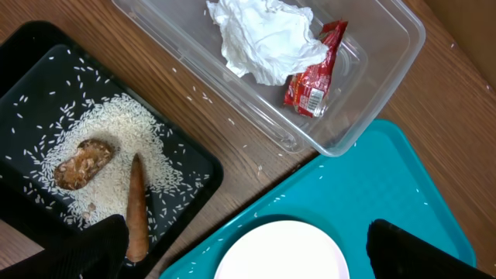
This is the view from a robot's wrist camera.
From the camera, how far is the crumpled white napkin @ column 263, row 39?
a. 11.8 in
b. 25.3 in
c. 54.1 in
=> a. 11.8 in
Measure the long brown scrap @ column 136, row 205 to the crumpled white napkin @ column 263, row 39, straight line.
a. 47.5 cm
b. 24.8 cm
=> b. 24.8 cm
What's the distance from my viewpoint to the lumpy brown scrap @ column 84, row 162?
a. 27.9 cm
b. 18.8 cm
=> a. 27.9 cm
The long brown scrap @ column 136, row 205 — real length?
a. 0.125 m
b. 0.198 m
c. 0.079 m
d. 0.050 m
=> a. 0.125 m
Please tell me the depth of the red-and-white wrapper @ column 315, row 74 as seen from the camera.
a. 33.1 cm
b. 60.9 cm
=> a. 33.1 cm
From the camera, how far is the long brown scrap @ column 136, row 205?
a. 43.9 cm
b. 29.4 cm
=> b. 29.4 cm
